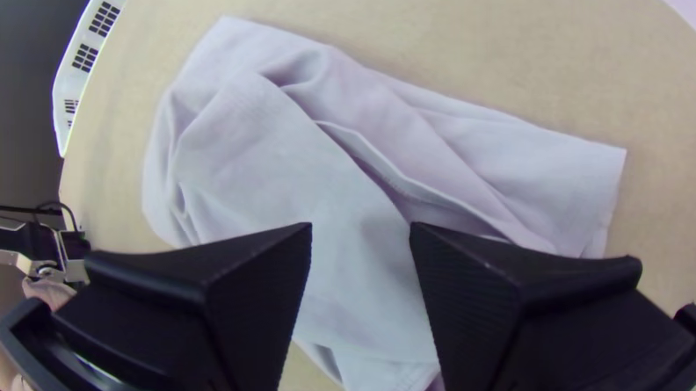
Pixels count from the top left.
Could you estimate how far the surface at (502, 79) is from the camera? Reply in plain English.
Roughly 15.9 centimetres.
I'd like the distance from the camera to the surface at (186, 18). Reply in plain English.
That's 27.1 centimetres.
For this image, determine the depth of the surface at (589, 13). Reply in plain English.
Roughly 13.0 centimetres from the viewpoint.
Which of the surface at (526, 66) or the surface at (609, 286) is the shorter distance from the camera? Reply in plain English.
The surface at (609, 286) is in front.
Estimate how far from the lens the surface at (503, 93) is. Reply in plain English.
Around 15.9 centimetres.
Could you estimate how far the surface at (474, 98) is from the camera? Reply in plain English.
Approximately 16.6 centimetres.
